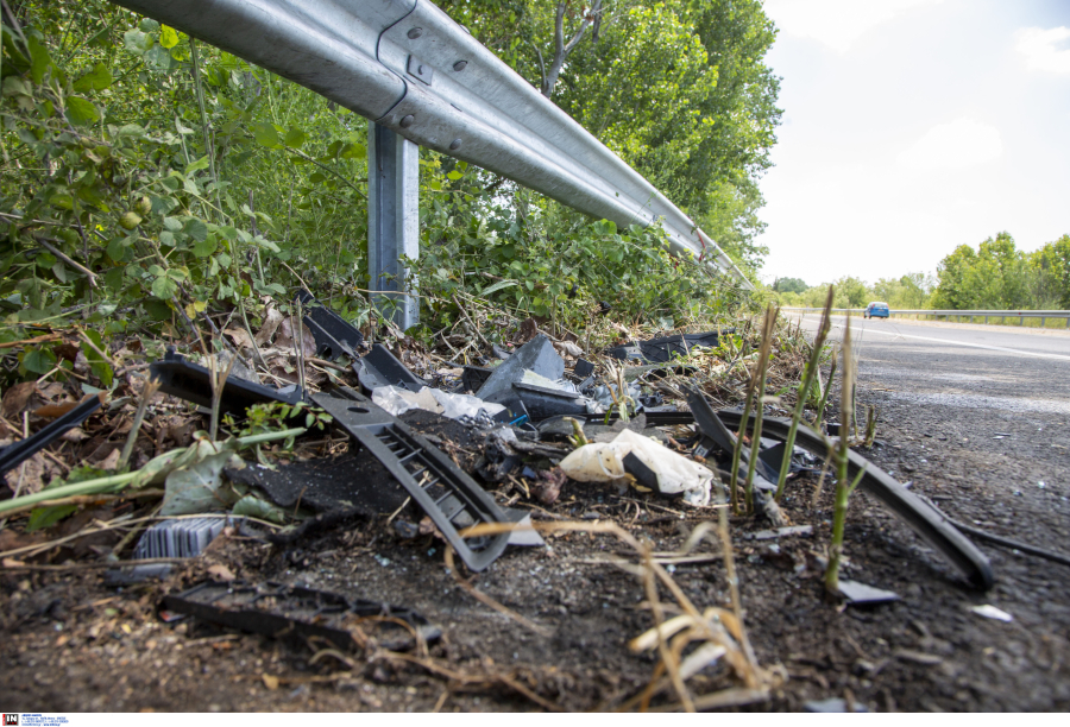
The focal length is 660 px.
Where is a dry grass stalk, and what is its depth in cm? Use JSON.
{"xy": [661, 632], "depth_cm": 42.2}
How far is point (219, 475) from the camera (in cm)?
74.0
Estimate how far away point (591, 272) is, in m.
2.090
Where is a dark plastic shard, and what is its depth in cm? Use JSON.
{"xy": [299, 612], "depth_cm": 55.7}
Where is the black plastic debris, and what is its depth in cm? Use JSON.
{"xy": [891, 500], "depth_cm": 67.3}
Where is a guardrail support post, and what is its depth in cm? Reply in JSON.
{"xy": [391, 221], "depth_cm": 155.1}
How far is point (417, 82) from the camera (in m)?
1.435
